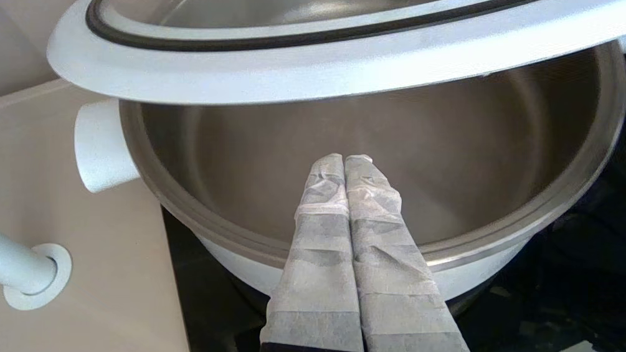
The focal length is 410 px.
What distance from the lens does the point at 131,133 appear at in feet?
0.851

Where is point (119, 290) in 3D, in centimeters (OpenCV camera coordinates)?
(-15.4, 9.1, 31.6)

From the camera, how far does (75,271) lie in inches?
12.97

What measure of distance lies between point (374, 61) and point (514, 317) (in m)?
0.242

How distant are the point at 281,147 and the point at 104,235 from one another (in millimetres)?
172

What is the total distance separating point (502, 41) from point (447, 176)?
21.4cm

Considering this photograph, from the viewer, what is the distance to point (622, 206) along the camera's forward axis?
12.58 inches

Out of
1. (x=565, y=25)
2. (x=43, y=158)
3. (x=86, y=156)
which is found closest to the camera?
(x=565, y=25)

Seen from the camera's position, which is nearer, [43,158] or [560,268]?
[560,268]

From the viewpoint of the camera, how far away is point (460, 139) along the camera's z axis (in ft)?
1.120

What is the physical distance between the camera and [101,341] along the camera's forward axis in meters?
0.293

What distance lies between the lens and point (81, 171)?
0.271 metres

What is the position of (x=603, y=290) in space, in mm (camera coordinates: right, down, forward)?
(209, 82, 286)

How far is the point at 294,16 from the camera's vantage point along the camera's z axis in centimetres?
42.0

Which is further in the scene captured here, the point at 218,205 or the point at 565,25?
the point at 218,205

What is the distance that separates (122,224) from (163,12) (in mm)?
181

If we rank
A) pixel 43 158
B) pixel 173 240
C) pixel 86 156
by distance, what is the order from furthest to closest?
1. pixel 43 158
2. pixel 173 240
3. pixel 86 156

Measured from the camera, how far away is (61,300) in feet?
1.030

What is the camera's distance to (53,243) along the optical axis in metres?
0.346

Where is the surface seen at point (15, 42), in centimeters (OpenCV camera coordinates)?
(-31.5, -14.1, 42.6)

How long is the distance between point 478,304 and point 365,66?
0.233 meters

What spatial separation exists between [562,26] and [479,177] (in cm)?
21.3
